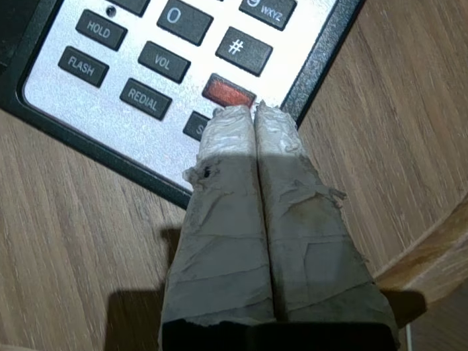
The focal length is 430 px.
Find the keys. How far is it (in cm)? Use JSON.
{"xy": [187, 18], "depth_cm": 12.9}
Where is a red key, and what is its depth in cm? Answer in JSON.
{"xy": [227, 90], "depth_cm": 13.0}
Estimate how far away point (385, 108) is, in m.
0.16
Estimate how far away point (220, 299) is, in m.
0.07
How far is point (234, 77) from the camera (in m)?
0.13
